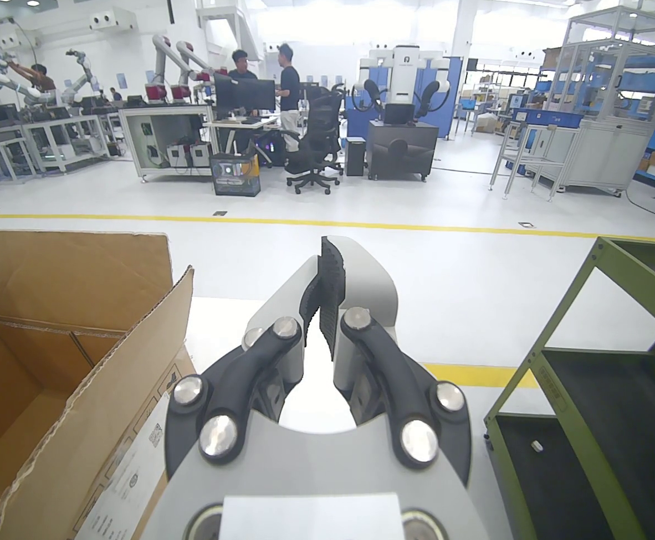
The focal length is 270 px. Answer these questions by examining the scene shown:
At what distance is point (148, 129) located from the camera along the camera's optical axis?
3001 millimetres

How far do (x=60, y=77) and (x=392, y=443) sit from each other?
7.721m

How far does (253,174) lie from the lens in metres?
2.878

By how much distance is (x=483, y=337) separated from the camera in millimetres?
1264

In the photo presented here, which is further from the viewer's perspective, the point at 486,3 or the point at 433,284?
the point at 486,3

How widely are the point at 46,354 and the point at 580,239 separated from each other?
3.158 meters

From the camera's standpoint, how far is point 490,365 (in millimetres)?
1129

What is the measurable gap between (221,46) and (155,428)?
20.772 feet

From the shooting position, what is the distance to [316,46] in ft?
17.152

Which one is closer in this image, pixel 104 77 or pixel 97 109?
pixel 97 109

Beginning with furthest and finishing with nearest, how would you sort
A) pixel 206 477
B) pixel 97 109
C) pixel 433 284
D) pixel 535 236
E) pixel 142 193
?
pixel 97 109
pixel 142 193
pixel 535 236
pixel 433 284
pixel 206 477

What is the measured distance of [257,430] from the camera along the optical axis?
0.062 m

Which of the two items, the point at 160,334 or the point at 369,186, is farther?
the point at 369,186

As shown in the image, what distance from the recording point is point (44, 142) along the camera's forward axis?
3.379 m

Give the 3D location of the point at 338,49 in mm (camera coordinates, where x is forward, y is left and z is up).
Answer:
(5201, -203, 4635)

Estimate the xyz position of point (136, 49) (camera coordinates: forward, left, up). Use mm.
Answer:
(4299, 3483, 4009)

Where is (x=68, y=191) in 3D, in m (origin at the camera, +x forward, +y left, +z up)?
(2.931, 3.090, 0.923)

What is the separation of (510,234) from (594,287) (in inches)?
30.53

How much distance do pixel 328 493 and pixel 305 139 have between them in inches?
122.54

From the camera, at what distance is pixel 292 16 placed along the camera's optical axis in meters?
5.133

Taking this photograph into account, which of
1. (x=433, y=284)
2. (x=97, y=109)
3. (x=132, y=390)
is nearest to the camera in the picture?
(x=132, y=390)

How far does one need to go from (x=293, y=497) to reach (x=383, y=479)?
0.71 inches

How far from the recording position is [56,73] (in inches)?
172.53
